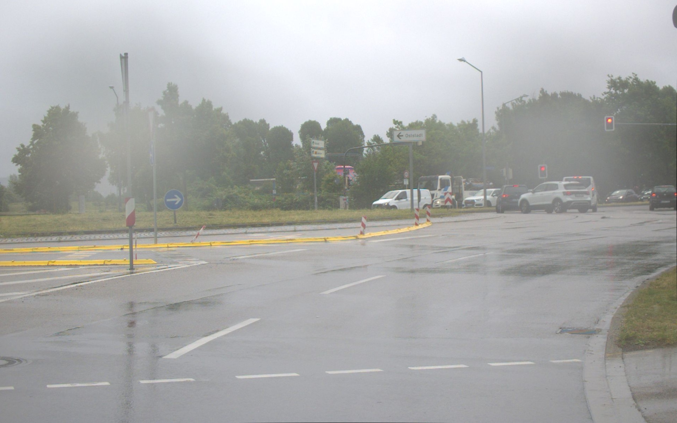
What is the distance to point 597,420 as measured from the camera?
25.7 feet

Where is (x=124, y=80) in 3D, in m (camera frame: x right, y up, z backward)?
(-3.63, 2.17, -20.76)

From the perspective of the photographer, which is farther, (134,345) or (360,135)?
(360,135)

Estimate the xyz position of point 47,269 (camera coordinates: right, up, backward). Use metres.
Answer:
(-4.99, -1.08, -20.87)

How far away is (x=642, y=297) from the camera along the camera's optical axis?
1461cm

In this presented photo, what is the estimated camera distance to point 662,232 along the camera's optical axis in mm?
8510

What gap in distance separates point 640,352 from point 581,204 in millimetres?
48387

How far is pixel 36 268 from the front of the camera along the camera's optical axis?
2112cm

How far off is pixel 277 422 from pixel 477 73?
38.8 m

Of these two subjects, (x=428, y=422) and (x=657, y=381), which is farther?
(x=657, y=381)

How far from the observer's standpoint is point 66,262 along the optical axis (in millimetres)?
21858

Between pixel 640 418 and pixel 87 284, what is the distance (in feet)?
37.4

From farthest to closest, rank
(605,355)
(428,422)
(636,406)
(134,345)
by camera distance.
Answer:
(134,345), (605,355), (636,406), (428,422)

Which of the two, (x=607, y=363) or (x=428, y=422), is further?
(x=607, y=363)

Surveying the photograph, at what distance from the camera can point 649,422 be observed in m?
7.86

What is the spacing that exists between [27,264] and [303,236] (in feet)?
34.6

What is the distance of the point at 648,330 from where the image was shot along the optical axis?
11587 mm

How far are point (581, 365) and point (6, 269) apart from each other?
43.1ft

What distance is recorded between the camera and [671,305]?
44.0 ft

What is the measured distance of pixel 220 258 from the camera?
23.3 m

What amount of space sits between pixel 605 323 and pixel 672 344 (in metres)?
2.14

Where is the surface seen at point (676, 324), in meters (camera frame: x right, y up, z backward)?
(3.36, -1.15, -11.92)

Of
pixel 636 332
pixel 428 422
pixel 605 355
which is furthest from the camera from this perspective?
pixel 636 332
